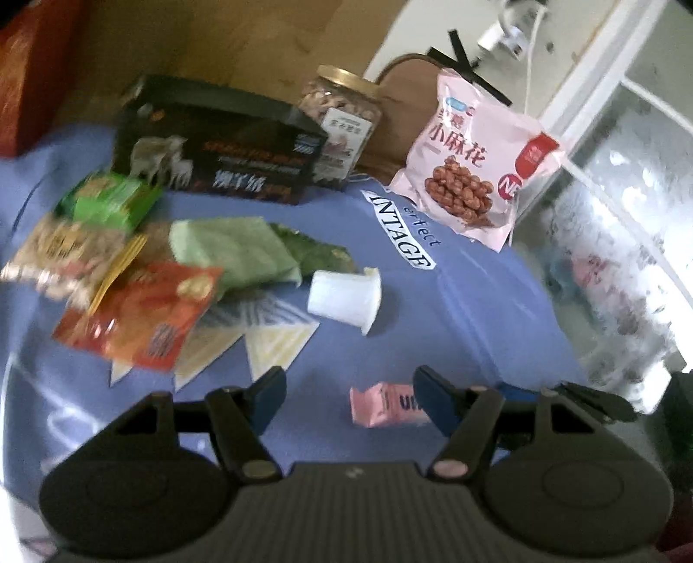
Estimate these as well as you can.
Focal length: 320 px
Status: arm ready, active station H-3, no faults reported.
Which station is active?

The active station is H-3.

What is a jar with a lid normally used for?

Storing food

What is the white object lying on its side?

It looks like a small white cup.

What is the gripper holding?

The gripper does not appear to be holding anything.

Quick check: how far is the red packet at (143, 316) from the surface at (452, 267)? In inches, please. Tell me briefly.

Estimated: 11.9 in.

